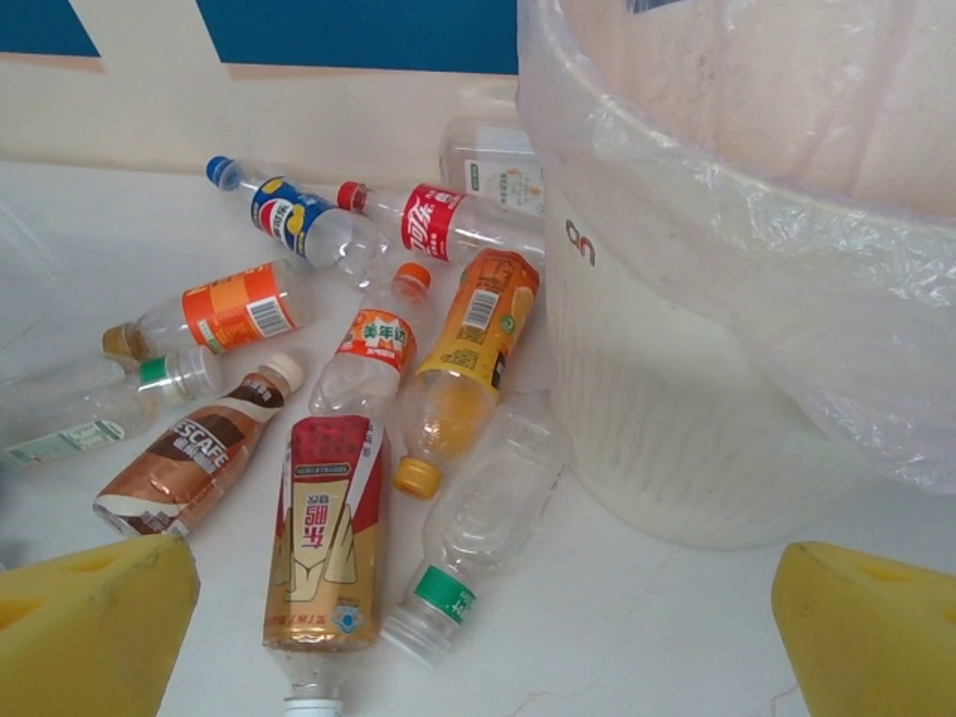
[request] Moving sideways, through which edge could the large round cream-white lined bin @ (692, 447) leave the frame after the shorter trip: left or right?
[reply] Right
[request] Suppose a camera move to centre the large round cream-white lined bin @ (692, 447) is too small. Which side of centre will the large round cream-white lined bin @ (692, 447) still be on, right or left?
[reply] Right
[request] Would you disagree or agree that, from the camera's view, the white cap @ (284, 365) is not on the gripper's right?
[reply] Agree
